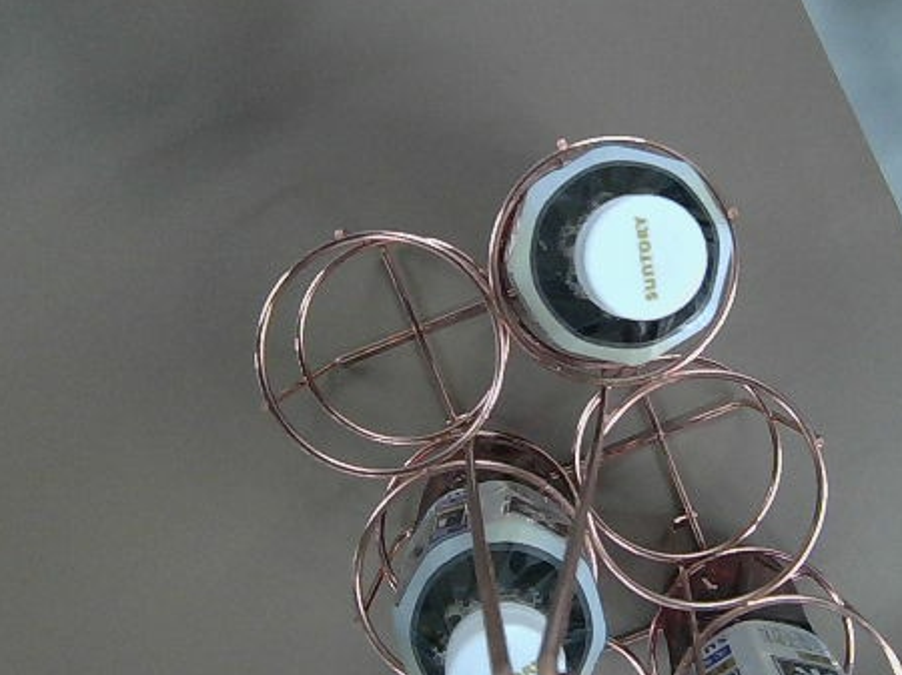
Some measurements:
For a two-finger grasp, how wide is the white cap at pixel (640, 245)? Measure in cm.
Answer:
The white cap at pixel (640, 245): about 3.7 centimetres.
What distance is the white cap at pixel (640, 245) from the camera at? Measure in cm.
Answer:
Somewhere near 26.1 centimetres.
